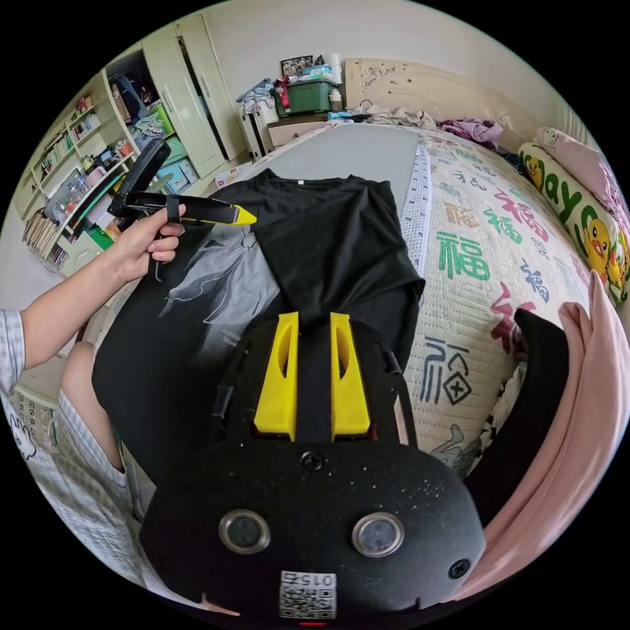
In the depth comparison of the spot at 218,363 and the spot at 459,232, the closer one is the spot at 218,363.
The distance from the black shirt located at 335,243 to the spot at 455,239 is 8 inches.
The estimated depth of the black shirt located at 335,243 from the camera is 9 inches.
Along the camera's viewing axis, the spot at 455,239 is 9 inches out.
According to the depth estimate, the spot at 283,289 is 9 inches from the camera.
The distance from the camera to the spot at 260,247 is 10 inches.
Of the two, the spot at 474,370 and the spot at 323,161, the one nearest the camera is the spot at 474,370.
